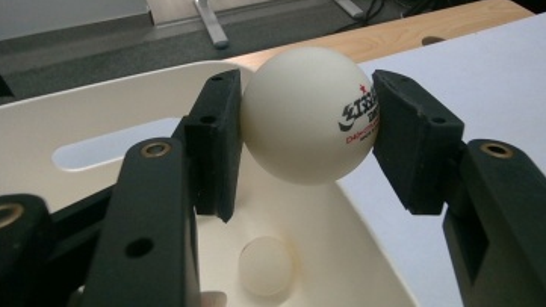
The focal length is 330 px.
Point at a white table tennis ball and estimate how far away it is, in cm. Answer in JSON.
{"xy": [266, 263], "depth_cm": 24.5}
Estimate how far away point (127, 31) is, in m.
1.70
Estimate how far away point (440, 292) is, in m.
0.25
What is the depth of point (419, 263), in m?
0.27
